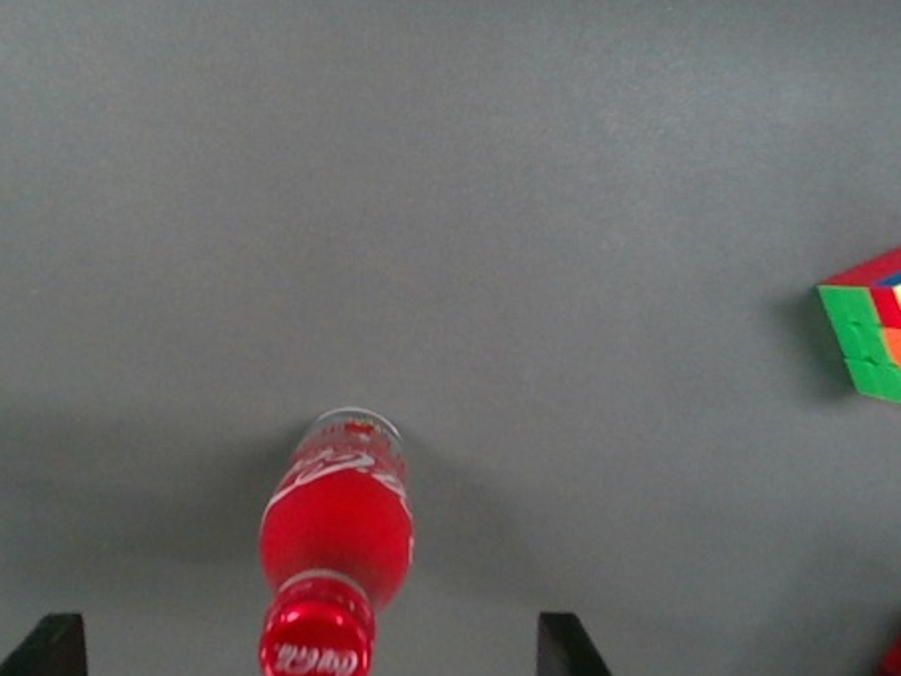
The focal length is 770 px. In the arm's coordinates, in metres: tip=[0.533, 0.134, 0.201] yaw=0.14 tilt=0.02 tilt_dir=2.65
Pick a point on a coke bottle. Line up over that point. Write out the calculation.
Coke bottle: pixel (335, 533)
Where the gripper would land: (327, 500)
Offset right in the picture ≈ 0.003 m
Offset up in the picture ≈ -0.006 m
Picture right, in the arm's axes = (cos(yaw), sin(yaw)) = (cos(0.14), sin(0.14)) = (0.990, 0.140)
Picture up, in the arm's axes = (-sin(yaw), cos(yaw)) = (-0.140, 0.990)
Move = offset right × picture right + offset up × picture up = 0.003 × (0.990, 0.140) + (-0.006) × (-0.140, 0.990) = (0.004, -0.006) m
New position = tip + move = (0.533, 0.134) + (0.004, -0.006) = (0.537, 0.128) m
Length of the move = √(0.004² + (-0.006)²) = 0.007 m
Lined up before the move (within 0.02 m)? 0.007 < 0.02, so yes
